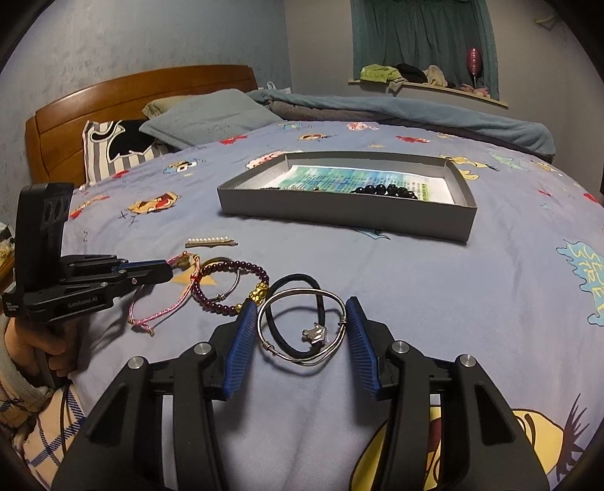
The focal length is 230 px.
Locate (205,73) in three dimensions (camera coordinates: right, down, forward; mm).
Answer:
(-645, -1202, 1169)

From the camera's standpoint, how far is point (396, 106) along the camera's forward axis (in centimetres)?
93.9

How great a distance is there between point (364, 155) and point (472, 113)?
0.99 meters

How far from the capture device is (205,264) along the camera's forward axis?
0.641ft

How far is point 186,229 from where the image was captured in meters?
0.26

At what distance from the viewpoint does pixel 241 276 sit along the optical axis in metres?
0.18

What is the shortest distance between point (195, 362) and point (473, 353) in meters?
0.14

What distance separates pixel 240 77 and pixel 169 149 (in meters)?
1.09

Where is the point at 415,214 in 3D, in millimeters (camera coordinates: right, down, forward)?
(102, -29, 185)

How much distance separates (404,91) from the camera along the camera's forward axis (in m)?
1.68

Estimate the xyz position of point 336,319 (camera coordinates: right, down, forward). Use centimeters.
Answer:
(2.1, 4.2, 13.1)

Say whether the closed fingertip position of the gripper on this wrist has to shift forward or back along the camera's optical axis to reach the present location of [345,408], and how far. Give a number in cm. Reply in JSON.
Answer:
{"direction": "back", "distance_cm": 4.0}

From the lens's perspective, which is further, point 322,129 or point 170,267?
point 322,129

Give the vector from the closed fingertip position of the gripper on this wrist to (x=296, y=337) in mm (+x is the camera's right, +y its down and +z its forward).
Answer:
(-3, 15, -4)

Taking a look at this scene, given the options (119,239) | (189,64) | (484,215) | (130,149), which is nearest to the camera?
(484,215)

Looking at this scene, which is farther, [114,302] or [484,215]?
[484,215]

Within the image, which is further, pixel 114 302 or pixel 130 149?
pixel 130 149

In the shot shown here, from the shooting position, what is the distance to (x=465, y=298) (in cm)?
12.5

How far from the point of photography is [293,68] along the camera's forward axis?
6.575ft

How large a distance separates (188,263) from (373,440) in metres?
0.20

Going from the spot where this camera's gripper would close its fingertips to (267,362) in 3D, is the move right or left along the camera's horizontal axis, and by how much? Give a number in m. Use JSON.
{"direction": "left", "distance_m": 0.018}

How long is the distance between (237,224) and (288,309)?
0.15 metres

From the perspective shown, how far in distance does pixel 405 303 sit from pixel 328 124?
1.03 m

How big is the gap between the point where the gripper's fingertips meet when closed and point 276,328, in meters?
0.02

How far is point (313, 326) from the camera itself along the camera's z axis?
12.9 cm

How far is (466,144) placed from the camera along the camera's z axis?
63.1 cm

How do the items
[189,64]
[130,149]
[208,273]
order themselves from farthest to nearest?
[189,64]
[130,149]
[208,273]
